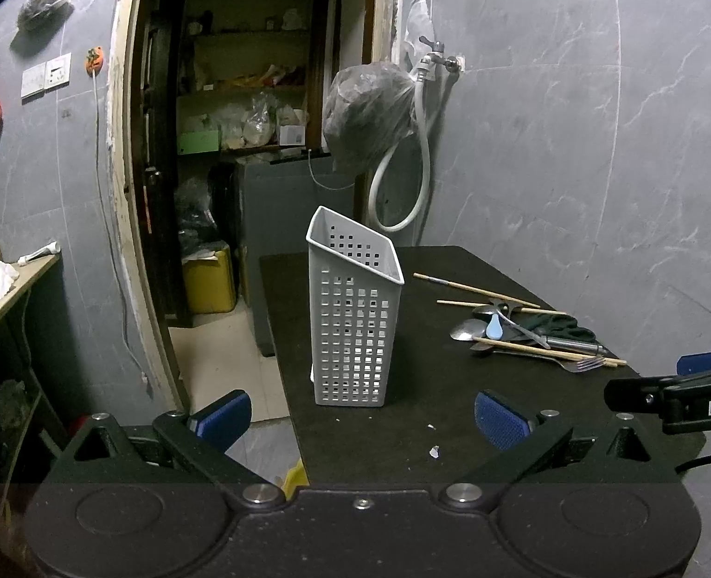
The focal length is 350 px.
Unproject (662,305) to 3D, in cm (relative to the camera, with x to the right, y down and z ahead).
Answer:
(43.3, 1.4, 34.9)

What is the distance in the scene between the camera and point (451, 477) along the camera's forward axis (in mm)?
264

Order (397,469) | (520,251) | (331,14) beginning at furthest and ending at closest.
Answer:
(331,14)
(520,251)
(397,469)

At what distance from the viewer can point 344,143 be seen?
0.78m

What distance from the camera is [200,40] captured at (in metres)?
1.53

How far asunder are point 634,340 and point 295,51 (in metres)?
2.19

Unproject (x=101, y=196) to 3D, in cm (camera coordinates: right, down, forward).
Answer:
(-67.5, -25.7, 72.3)

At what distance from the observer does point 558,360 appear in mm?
420

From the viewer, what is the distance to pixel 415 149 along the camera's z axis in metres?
0.86

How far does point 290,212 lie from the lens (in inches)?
50.59

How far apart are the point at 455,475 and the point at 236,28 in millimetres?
2330

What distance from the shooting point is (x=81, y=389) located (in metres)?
0.90

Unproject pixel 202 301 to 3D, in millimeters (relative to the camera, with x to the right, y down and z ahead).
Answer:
(-836, 59, 1783)

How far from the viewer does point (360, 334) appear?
0.996 ft

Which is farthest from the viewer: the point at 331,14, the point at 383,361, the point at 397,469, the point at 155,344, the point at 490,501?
the point at 331,14

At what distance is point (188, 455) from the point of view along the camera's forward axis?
0.228ft

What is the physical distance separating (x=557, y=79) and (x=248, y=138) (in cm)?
184.0

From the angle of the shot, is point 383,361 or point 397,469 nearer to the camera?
point 397,469

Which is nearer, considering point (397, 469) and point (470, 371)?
point (397, 469)

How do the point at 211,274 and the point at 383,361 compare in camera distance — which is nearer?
the point at 383,361

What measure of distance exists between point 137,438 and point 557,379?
452mm

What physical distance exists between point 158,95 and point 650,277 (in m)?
1.82

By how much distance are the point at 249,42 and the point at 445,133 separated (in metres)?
1.60
